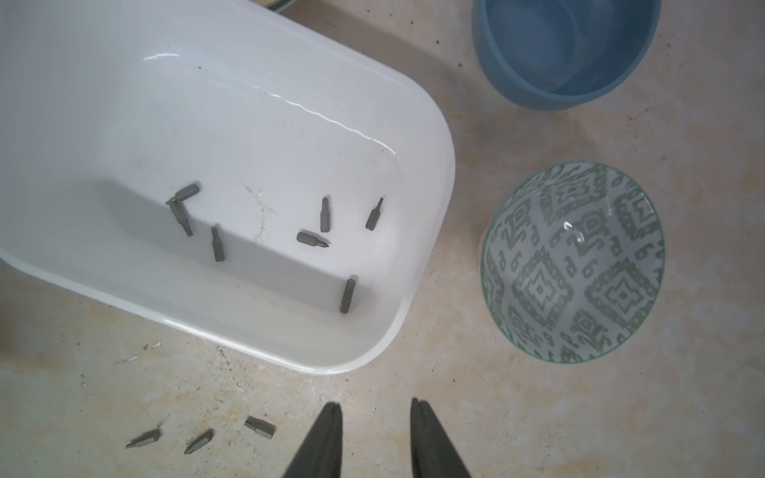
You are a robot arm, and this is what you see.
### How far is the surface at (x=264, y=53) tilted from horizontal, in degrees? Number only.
79

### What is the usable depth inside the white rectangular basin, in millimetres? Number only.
62

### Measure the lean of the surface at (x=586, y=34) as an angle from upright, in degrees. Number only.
40

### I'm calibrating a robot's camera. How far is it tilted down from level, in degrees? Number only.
85

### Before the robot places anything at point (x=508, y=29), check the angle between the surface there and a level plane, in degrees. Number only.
3

